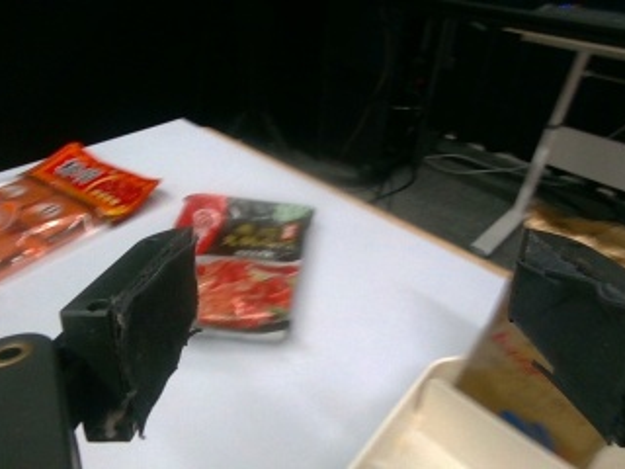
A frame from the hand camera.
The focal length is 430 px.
### Between the surface at [555, 59] and the surface at [221, 59], how far is it?
[1] 2.88 metres
[2] 1.37 metres
[3] 6.08 metres
[2]

### Quick one: how much further out is the surface at [526, 213] than the surface at [274, 239]?
[1] 2.41 metres
[2] 4.73 metres
[3] 1.23 metres
[3]

### Estimate the camera's range to the surface at [221, 59].
[1] 2.51 metres
[2] 1.57 metres
[2]

### Which has the lower depth value, the surface at [295, 229] or the surface at [555, 59]?
[1] the surface at [295, 229]
[2] the surface at [555, 59]
[1]

### What is the depth value of the surface at [452, 202]?
[1] 0.91 metres
[2] 1.80 metres
[2]

### depth from camera for the surface at [241, 81]
[1] 3.13 metres
[2] 1.62 metres
[2]

